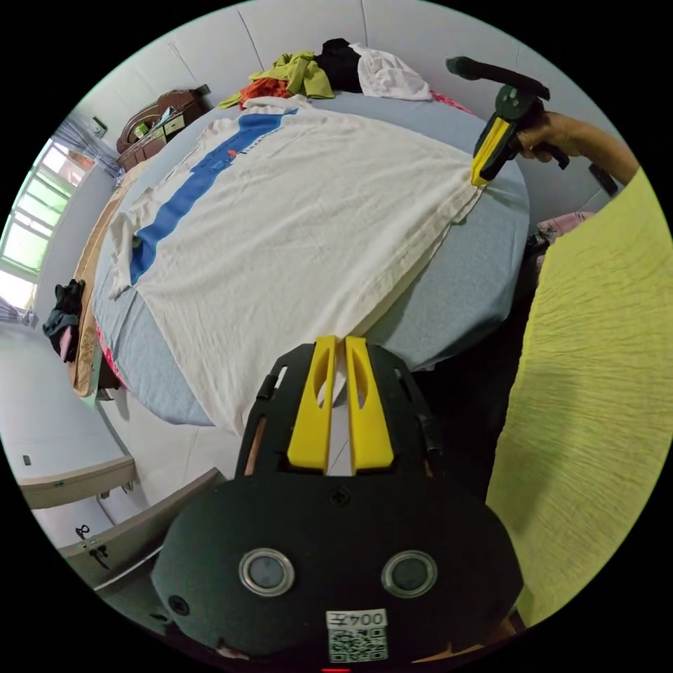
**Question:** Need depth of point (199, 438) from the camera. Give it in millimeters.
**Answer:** around 1043 mm

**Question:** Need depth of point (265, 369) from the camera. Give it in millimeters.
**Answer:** around 212 mm

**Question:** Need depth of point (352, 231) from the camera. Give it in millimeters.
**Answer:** around 218 mm

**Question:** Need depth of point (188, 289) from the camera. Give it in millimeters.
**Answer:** around 237 mm

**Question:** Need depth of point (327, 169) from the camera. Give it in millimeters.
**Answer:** around 234 mm

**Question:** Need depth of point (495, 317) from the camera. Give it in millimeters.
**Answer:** around 212 mm

